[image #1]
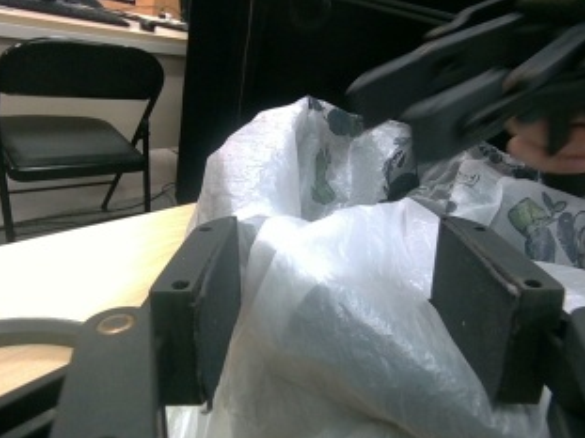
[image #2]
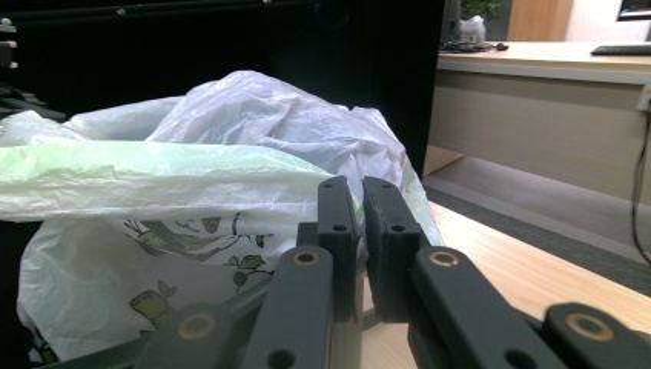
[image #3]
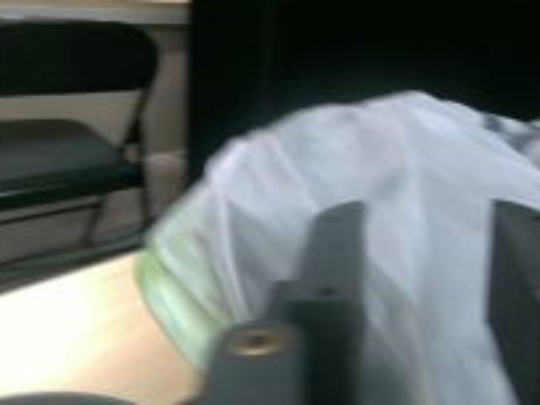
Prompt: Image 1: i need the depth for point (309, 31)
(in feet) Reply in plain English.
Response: 5.0 ft, roughly.

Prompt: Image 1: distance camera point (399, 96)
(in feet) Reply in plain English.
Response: Somewhere near 0.7 ft.

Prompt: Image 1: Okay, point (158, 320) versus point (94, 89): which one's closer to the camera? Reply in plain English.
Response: Point (158, 320) is closer.

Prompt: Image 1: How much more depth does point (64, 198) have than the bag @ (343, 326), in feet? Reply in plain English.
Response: Depth difference is 5.3 ft.

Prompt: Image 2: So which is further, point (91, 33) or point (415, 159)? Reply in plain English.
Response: Point (415, 159) is further away.

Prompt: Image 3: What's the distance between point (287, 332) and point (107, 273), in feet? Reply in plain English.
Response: Best guess: 1.9 ft.

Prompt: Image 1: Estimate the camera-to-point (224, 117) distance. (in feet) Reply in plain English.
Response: 5.4 ft.

